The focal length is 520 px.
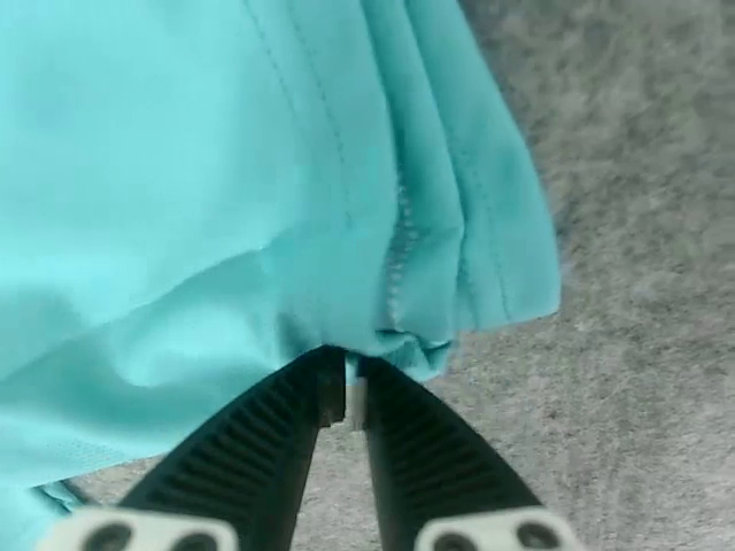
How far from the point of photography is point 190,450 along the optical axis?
0.090 metres

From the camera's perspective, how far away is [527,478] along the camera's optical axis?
185 mm

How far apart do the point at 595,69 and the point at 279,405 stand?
0.091 metres

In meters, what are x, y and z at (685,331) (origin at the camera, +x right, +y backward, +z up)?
(0.083, -0.141, -0.015)

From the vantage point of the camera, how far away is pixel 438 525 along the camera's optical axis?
77 mm

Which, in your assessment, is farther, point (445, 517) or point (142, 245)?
point (142, 245)

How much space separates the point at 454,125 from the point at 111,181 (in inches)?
2.87

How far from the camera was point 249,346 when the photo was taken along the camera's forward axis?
0.438ft

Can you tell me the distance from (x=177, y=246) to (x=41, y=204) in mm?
29

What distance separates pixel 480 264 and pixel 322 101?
0.161 feet

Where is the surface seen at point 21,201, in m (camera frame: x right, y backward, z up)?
(-0.078, -0.112, 0.016)

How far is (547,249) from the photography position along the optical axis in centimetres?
11.5

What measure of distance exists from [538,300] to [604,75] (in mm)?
50

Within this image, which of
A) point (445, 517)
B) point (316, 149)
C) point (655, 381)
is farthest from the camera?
point (655, 381)

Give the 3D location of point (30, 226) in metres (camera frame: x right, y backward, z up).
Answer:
(-0.077, -0.115, 0.011)

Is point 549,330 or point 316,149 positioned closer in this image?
point 316,149

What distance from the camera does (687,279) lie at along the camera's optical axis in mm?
131

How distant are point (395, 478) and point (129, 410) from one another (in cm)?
8.9

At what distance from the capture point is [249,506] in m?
0.082

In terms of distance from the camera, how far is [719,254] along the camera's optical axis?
0.126 meters

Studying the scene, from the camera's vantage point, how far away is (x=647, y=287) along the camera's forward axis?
0.133m

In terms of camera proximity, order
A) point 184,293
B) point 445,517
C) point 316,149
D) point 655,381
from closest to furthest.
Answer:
point 445,517, point 316,149, point 184,293, point 655,381

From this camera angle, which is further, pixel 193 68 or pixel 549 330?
pixel 549 330
